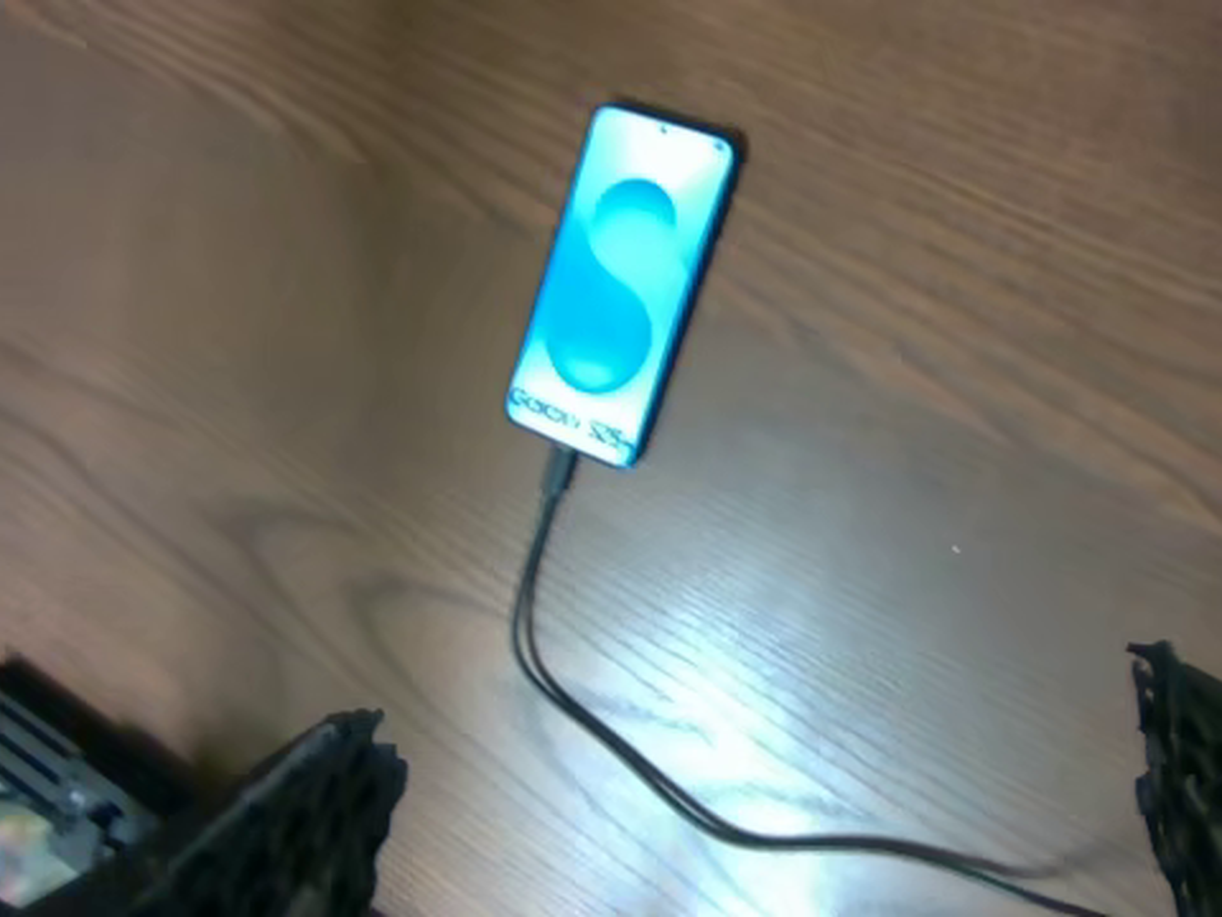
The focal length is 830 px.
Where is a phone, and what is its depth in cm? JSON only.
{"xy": [655, 169], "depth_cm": 36.8}
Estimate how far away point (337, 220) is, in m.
0.433
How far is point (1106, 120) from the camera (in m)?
0.324
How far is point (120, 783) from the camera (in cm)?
47.7
